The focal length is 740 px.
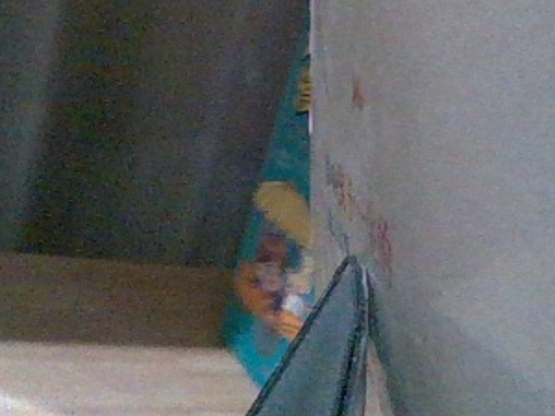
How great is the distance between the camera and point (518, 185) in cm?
6.4

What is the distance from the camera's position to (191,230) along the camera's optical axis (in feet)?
2.09

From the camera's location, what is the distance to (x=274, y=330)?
0.46m

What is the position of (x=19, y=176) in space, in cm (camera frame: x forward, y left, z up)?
(58.2, 19.7, 2.5)

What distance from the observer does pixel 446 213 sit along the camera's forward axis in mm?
76

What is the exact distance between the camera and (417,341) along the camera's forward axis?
0.280 ft

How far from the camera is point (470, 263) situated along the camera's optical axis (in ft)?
0.24

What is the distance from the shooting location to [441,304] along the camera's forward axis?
0.260 ft

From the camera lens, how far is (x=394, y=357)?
9.1 centimetres

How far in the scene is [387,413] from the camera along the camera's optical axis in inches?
3.74
